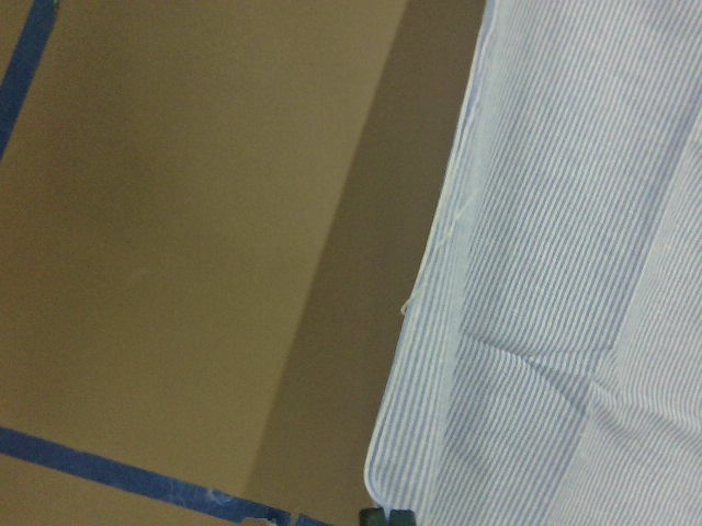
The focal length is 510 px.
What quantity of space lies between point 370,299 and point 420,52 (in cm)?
10.4

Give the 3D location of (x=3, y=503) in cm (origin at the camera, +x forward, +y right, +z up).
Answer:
(19.3, -13.3, -9.1)

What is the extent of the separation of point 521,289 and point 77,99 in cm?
19.1

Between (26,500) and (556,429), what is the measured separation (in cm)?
21.0

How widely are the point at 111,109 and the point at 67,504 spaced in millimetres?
154

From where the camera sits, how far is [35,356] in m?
0.194

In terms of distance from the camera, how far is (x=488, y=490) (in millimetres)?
207

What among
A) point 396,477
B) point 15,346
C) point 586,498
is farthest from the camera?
point 586,498

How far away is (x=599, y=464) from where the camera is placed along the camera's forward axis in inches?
8.47

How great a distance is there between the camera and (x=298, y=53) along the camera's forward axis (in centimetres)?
20.4

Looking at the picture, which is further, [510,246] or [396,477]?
[510,246]

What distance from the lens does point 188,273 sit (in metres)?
0.200

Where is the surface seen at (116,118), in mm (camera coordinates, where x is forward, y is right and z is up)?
(197, -91, 57)

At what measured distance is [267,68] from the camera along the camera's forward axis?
203mm

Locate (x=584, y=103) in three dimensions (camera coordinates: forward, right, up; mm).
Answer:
(214, 98, 68)

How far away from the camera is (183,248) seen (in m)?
0.200

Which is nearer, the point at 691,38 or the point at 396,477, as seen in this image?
the point at 396,477

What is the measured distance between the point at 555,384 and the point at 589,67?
0.134m

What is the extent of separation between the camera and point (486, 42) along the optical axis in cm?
21.1

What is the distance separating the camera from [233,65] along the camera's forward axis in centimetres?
20.1

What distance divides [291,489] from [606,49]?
8.87 inches

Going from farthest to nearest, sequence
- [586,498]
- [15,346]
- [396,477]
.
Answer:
[586,498], [15,346], [396,477]

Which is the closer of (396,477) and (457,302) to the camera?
(396,477)
